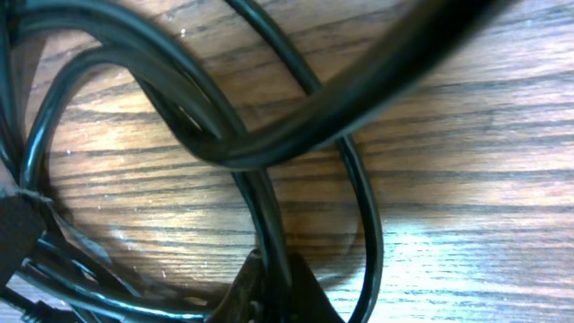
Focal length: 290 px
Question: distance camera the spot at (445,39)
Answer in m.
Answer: 0.062 meters

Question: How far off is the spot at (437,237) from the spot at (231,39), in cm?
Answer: 7.8 centimeters

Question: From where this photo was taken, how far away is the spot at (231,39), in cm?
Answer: 7.5 centimeters

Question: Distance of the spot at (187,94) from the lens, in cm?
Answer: 7.4 centimeters

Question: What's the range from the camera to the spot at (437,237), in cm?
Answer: 8.2 centimeters

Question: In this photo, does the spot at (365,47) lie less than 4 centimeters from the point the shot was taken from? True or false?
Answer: False

